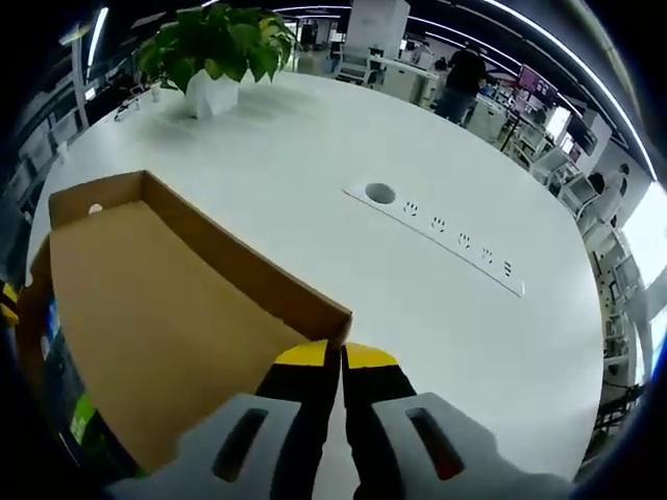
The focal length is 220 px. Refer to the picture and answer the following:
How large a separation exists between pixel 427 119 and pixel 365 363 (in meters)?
0.69

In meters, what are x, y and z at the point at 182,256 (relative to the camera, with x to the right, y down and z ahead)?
(-0.151, 0.010, 0.182)

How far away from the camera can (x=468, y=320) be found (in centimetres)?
19.0

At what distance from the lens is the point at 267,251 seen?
0.21 metres

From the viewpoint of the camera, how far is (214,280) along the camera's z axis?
0.17 m

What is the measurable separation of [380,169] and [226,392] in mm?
337

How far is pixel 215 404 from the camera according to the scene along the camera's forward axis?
0.381 feet

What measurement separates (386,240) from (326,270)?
77mm

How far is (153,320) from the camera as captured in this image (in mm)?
142

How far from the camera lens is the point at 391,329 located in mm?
178

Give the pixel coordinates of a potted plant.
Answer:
(219, 51)

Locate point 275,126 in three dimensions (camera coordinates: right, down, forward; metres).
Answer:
(-0.114, -0.234, 0.372)

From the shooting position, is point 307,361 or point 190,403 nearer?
point 307,361

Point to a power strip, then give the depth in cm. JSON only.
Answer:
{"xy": [443, 232], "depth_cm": 25.8}

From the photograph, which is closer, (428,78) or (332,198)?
(332,198)

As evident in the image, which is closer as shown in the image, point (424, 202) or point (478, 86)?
point (424, 202)

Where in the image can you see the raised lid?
(147, 313)

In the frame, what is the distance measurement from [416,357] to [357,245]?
126mm

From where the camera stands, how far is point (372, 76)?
7.606ft

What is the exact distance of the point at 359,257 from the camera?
21.9 centimetres
